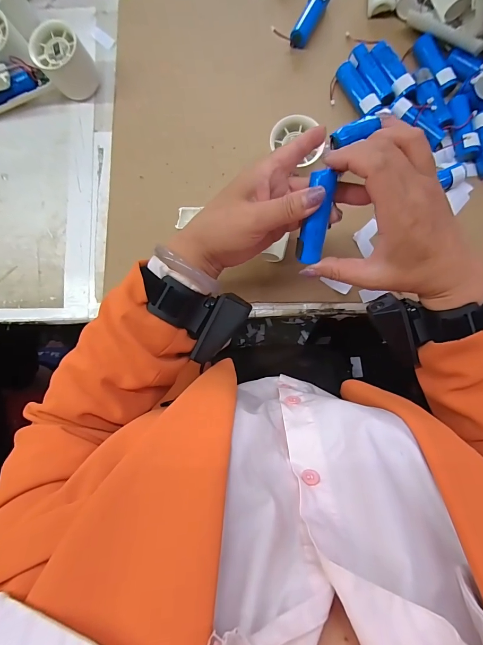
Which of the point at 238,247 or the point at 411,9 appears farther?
the point at 411,9

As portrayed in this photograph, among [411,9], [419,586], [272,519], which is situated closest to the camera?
[419,586]

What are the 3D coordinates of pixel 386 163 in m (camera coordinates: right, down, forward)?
(0.100, -0.109, 0.222)

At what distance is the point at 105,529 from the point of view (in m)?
0.16

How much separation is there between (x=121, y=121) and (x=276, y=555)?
0.47m

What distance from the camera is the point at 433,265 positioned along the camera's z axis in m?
0.25

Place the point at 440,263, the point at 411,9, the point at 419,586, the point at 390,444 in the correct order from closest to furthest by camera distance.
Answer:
the point at 419,586 → the point at 390,444 → the point at 440,263 → the point at 411,9

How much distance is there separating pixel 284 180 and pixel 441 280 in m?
0.15

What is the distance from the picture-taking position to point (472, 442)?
0.29 m

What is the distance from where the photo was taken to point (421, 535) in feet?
0.57

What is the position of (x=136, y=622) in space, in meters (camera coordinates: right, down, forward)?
(-0.041, 0.118, 0.126)

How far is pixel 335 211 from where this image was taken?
0.868 ft

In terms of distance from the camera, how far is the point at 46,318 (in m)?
0.38

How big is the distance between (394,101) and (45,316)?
1.585 feet

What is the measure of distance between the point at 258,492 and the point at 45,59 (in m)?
0.50

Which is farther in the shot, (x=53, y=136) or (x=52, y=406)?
(x=53, y=136)

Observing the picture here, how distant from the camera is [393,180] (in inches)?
8.81

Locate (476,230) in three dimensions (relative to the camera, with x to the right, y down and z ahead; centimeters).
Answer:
(28.0, -11.0, 38.4)

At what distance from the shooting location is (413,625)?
0.13 meters

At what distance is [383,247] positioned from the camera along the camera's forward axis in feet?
0.81

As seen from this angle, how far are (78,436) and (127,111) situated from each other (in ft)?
1.26

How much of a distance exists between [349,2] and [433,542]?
1.907 ft

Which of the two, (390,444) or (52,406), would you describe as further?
(52,406)
